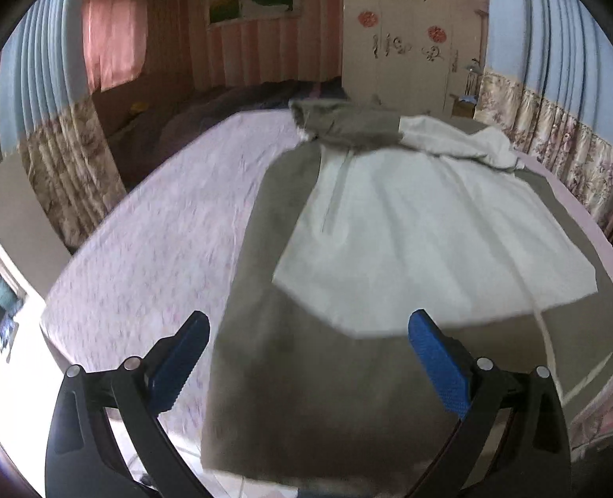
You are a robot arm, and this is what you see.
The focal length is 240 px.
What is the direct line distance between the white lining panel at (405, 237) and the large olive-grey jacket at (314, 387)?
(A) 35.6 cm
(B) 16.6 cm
B
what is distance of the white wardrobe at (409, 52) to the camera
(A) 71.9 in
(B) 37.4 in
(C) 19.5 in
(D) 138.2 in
A
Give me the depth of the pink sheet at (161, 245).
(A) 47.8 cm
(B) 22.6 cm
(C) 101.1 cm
B
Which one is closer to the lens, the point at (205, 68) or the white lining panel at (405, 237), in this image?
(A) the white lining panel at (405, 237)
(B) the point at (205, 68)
A
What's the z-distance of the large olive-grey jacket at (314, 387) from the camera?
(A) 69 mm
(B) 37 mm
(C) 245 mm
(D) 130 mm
D
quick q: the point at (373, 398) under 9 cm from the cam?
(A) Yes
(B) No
B
